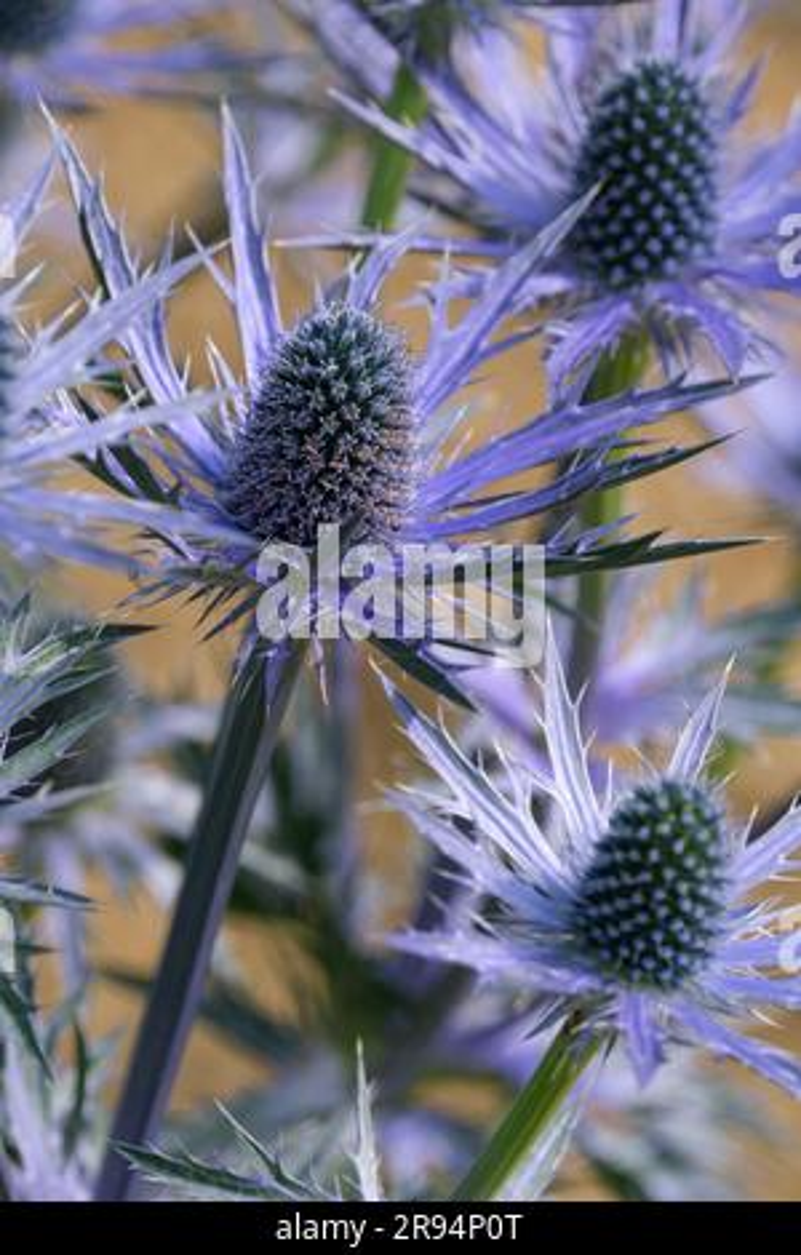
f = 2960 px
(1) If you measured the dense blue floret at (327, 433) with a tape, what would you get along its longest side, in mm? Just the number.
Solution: 27
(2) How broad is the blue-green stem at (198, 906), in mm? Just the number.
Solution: 5
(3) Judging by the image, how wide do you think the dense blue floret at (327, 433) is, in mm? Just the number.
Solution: 18
